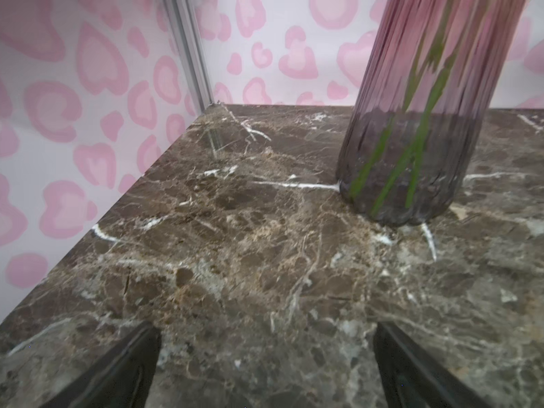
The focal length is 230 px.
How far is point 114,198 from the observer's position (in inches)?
12.58

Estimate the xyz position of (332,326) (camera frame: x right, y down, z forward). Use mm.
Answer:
(41, 79, 158)

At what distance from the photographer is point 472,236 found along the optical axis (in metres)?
0.20

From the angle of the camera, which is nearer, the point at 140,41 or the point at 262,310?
the point at 262,310

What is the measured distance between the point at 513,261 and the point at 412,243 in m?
0.07

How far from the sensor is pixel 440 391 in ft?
0.21

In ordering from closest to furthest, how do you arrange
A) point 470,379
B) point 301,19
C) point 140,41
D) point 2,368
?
point 470,379 < point 2,368 < point 140,41 < point 301,19

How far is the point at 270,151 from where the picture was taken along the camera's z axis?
0.31 meters

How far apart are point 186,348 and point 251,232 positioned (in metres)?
0.10

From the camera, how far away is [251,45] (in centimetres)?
40.1

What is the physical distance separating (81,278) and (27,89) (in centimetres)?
18.2

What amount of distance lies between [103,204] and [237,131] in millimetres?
212

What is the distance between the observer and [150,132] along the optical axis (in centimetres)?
36.8

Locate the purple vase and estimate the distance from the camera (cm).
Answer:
[414, 134], 15.7 cm

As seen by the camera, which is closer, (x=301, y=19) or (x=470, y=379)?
(x=470, y=379)

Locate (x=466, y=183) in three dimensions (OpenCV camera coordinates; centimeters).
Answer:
(19.9, -2.0, 24.0)

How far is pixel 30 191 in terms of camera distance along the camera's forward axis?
0.746ft

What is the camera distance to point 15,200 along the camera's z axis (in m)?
0.22
